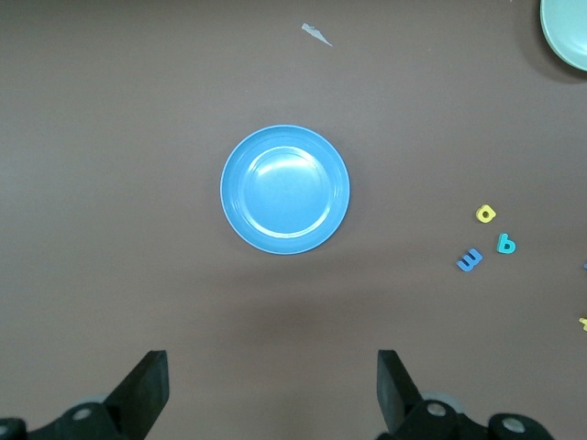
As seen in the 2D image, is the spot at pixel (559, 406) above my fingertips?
No.
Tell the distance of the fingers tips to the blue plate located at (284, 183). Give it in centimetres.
Measured from the fingertips, the blue plate located at (284, 183) is 41.3 cm away.
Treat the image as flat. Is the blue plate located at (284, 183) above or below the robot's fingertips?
In the image, the blue plate located at (284, 183) is above the robot's fingertips.
